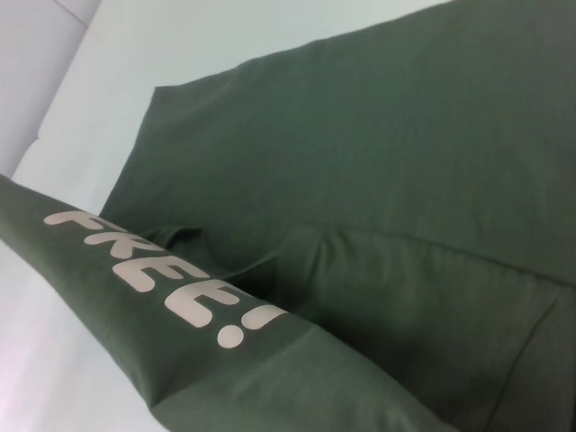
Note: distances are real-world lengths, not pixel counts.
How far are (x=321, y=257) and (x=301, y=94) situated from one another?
6.65 inches

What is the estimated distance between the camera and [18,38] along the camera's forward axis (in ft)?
2.853

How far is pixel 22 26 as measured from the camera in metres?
0.872

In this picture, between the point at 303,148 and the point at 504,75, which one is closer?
the point at 504,75

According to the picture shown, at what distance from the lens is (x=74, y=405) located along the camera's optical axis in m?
0.471

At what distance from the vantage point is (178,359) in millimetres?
275

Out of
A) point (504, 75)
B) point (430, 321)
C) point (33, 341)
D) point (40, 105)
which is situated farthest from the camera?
point (40, 105)

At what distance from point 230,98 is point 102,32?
1.511 ft

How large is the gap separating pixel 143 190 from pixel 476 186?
1.158 ft

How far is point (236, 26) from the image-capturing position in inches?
24.13

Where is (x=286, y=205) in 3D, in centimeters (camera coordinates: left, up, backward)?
(0.5, 0.9, -42.0)

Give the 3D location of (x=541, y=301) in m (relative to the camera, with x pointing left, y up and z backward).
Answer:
(-0.121, -0.041, -0.269)

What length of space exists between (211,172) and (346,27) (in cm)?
17.6

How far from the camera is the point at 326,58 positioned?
476 millimetres

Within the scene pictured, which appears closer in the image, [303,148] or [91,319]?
[91,319]

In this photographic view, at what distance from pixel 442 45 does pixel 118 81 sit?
0.506 m

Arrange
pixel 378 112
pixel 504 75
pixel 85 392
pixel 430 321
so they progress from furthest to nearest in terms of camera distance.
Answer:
pixel 85 392
pixel 378 112
pixel 504 75
pixel 430 321

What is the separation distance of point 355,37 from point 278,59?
0.296 ft

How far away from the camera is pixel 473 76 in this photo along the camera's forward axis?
36.2 cm

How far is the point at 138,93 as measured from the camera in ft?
2.290

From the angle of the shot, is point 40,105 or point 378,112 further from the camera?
point 40,105

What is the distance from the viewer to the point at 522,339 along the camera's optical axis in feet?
0.873

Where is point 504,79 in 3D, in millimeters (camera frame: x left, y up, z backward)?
(-132, 87, -345)
